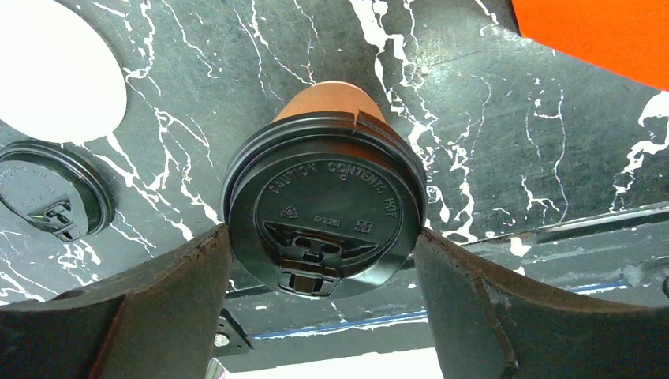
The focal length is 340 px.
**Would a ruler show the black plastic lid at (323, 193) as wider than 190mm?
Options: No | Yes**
No

